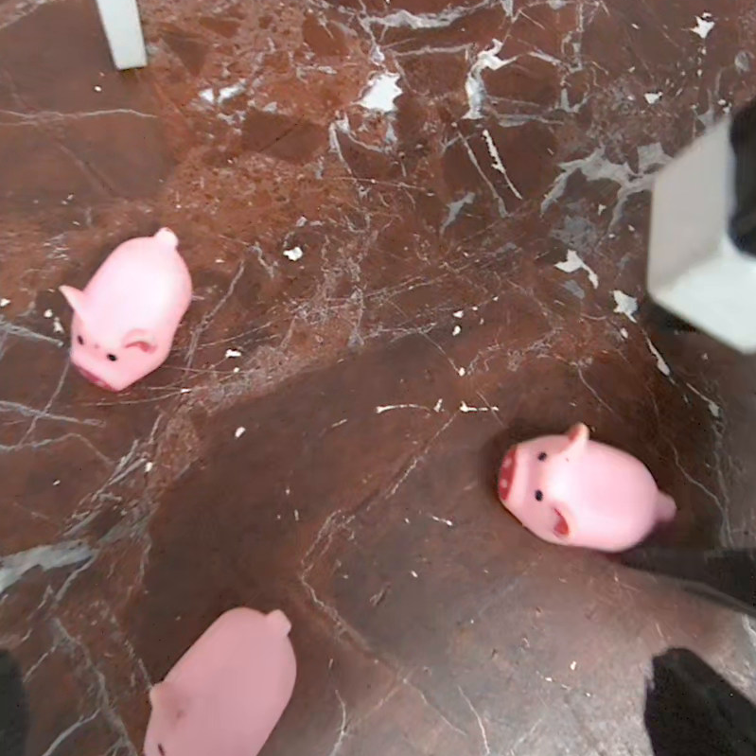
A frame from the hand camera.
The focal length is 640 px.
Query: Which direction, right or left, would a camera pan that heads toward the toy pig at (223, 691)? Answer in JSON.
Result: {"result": "left"}
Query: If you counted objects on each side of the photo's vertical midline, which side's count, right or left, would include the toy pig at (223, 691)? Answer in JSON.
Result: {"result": "left"}
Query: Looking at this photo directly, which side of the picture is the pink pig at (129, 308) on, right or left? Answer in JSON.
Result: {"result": "left"}
